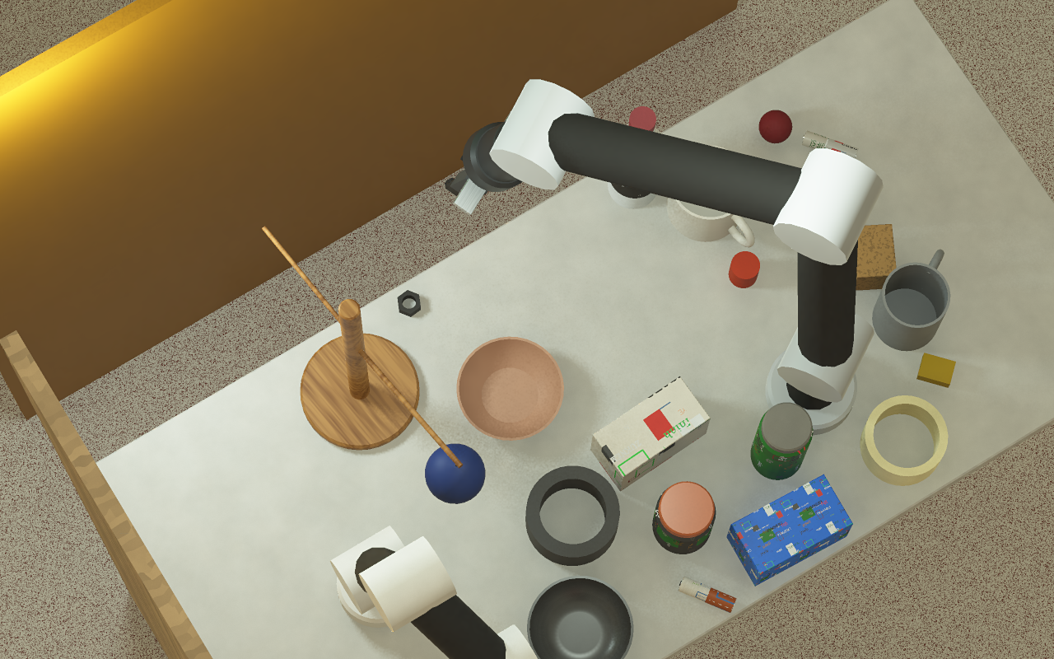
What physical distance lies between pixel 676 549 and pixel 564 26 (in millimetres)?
898

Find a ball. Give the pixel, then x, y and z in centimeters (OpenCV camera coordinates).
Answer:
[775,126], at (29.2, -23.9, 380.9)

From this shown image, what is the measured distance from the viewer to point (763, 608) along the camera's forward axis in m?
4.41

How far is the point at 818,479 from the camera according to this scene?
3.66 metres

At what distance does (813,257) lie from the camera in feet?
10.45

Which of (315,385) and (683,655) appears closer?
(315,385)

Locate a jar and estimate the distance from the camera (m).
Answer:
[683, 517], 3.619 m

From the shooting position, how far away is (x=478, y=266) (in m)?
3.80

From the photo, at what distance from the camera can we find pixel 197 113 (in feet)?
12.46

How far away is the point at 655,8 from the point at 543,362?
85.5 cm

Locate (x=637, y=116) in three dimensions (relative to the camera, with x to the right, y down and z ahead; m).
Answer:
(0.124, -0.237, 3.605)

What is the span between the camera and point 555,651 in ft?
12.03

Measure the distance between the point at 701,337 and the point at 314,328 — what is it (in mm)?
887

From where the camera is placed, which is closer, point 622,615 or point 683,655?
point 622,615

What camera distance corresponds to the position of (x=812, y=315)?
3396mm

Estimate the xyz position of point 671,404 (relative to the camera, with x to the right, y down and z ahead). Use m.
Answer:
(0.164, 0.086, 3.677)

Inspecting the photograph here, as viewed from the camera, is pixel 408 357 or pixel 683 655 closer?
pixel 408 357

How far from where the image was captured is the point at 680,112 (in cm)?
460.6

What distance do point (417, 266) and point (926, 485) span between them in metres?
1.05
